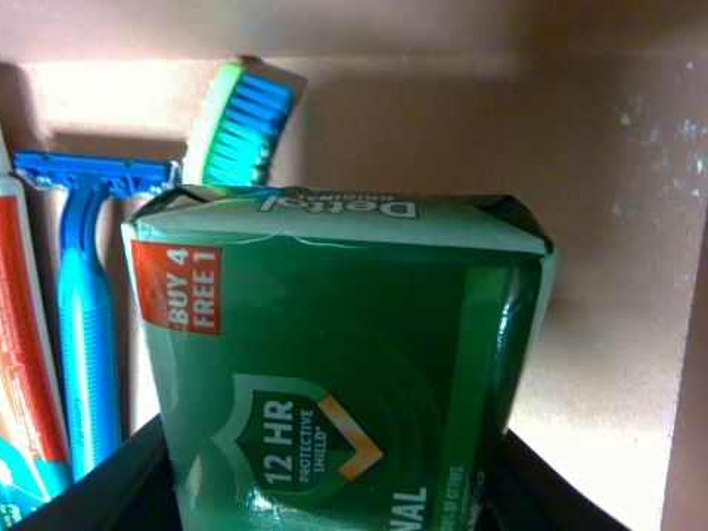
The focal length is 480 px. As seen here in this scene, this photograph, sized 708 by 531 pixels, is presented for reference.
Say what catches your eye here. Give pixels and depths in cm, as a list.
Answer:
- green soap packet (332, 354): 5.9 cm
- box floor (598, 339): 11.9 cm
- blue razor (83, 325): 11.6 cm

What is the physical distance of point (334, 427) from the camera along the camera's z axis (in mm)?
62

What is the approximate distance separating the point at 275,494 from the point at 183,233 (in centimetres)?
3.8

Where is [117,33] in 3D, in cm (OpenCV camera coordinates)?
(-4.9, -4.8, 9.6)

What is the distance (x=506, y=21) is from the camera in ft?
0.301

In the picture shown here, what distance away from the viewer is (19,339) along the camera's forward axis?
11.7 cm

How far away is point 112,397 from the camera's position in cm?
12.6

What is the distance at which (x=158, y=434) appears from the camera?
2.88 inches

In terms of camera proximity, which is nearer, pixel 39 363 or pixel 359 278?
pixel 359 278

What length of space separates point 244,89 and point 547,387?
0.103 m

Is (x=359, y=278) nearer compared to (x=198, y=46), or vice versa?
(x=359, y=278)

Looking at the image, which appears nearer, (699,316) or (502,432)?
(502,432)

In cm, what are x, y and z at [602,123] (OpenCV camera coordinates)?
(5.6, -3.2, 11.0)

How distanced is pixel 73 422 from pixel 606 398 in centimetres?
13.8

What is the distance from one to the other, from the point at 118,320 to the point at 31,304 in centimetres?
2.2

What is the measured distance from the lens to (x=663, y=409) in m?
0.120

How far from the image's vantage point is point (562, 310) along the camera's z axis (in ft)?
0.389

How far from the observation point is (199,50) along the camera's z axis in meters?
0.109
